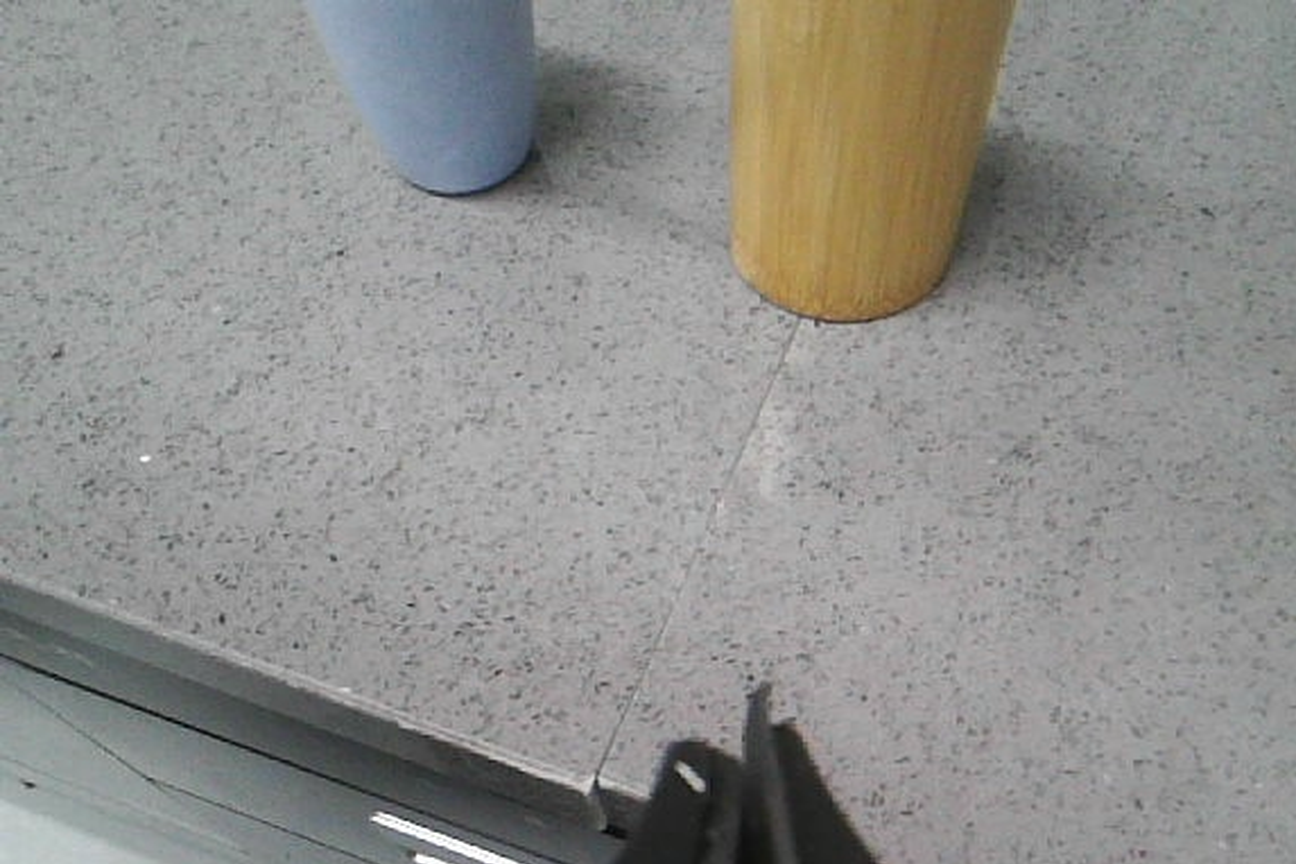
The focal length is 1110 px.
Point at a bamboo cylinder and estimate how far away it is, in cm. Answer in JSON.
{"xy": [862, 96], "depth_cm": 30.7}
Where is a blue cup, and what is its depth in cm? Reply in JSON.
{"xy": [439, 73], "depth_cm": 36.2}
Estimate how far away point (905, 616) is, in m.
0.325
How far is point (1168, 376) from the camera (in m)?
0.370
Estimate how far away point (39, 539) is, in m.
0.341
